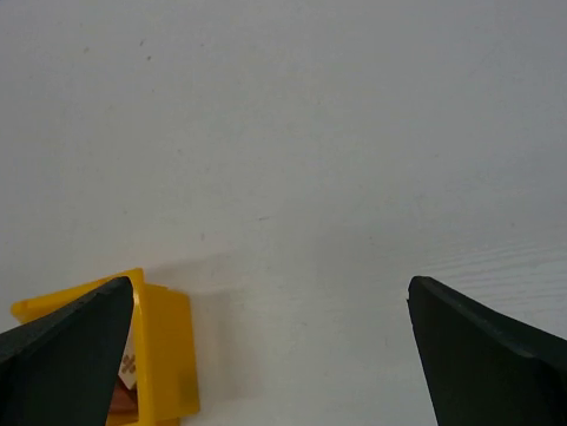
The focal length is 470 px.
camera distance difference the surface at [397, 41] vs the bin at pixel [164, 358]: 5.6cm.
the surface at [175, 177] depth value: 46.0cm.
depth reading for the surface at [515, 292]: 30.9cm.
